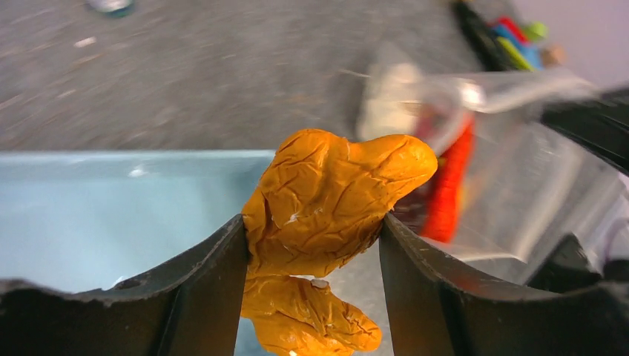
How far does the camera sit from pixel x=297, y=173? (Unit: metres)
0.124 metres.

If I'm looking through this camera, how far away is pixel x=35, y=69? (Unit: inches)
11.4 inches.

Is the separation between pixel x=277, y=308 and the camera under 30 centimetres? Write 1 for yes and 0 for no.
1

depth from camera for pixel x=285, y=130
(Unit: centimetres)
37.7 centimetres.

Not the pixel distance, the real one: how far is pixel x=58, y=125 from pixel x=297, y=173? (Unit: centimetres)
29.0 centimetres.

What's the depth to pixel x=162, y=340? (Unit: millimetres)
61 millimetres.

